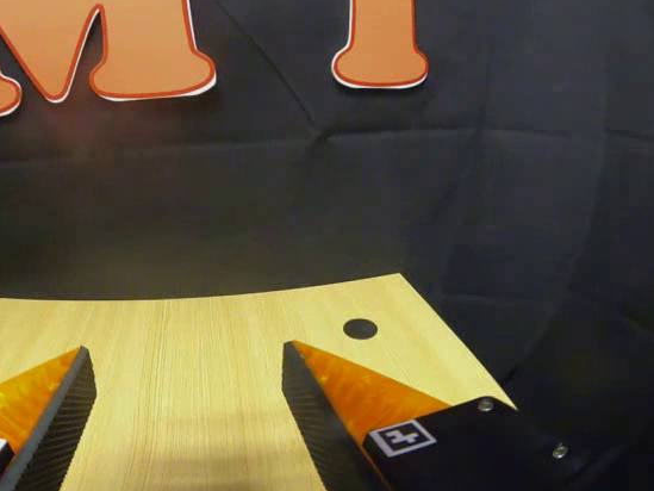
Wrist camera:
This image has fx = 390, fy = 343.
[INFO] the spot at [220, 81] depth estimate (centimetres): 45.8
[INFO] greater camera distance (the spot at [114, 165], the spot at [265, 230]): spot at [265, 230]
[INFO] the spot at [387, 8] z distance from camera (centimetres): 48.3
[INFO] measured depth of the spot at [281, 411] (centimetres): 49.4
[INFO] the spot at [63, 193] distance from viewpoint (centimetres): 46.3
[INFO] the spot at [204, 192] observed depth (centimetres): 54.7
